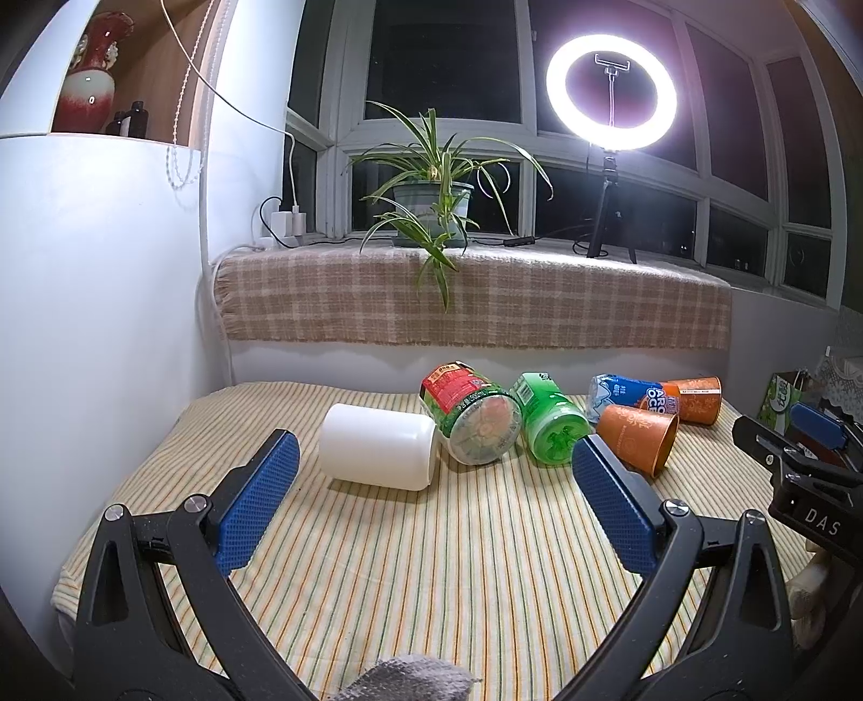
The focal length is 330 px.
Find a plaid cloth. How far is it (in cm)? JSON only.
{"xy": [513, 297], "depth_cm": 45.3}
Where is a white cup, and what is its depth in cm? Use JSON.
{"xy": [370, 446], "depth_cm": 26.4}
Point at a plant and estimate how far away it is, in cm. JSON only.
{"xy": [418, 162], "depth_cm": 53.1}
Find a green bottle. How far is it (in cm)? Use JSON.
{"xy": [555, 422], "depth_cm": 30.0}
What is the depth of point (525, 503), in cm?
26.9
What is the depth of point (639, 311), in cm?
45.5
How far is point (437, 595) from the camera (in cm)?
18.1
